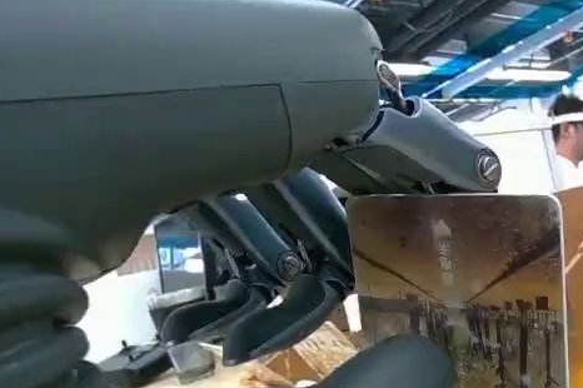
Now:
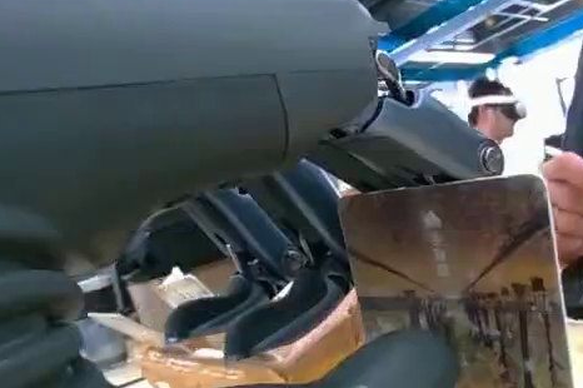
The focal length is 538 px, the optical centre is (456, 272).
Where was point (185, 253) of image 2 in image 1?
hidden
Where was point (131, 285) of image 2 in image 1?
hidden
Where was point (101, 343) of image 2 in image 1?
[191, 352]
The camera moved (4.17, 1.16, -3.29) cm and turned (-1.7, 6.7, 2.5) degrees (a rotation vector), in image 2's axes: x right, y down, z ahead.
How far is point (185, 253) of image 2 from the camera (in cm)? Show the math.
Match in image 1: hidden, so can't triangulate
Depth by eye ≈ 83.0 cm
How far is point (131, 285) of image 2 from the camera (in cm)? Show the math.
Match in image 1: hidden, so can't triangulate
Depth by eye ≈ 88.8 cm
